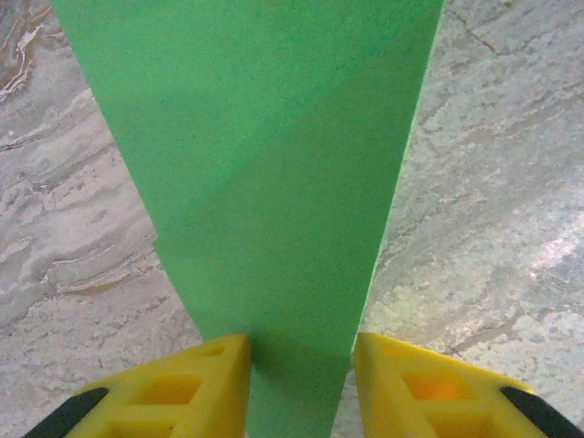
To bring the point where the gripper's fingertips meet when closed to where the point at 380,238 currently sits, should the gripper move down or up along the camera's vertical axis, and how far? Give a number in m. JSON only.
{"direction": "up", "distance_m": 0.030}

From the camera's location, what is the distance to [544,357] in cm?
9.5

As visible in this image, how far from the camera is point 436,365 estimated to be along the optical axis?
2.81 inches

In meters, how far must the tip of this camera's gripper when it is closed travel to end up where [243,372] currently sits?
0.018

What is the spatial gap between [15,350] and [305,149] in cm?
12.2

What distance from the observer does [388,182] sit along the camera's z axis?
100 millimetres

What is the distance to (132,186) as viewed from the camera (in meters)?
0.114

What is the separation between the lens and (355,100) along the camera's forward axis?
0.099 metres

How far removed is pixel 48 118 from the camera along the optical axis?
0.119 metres

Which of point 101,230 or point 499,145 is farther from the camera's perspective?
point 101,230

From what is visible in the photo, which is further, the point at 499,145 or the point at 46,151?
the point at 46,151

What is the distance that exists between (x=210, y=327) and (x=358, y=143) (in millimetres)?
71

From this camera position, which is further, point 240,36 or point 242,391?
point 240,36

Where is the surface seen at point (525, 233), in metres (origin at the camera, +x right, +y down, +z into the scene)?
(0.061, 0.004, 0.095)

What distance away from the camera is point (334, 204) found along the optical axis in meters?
0.101

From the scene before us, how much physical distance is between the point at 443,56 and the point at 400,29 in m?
0.014

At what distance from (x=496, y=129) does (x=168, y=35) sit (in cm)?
9.9

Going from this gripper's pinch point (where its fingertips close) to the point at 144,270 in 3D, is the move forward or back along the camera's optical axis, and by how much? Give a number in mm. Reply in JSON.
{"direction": "forward", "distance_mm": 22}

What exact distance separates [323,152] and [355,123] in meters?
0.012

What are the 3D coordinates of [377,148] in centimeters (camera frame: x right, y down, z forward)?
(2.2, -2.0, 9.9)

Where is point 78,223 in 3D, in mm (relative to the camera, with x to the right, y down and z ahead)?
(-73, 1, 118)

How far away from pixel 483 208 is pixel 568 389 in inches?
2.08

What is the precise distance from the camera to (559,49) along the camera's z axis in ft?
0.303

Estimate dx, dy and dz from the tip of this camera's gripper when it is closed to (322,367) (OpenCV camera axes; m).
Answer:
(0.006, 0.008, 0.011)

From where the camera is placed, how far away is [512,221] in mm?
96
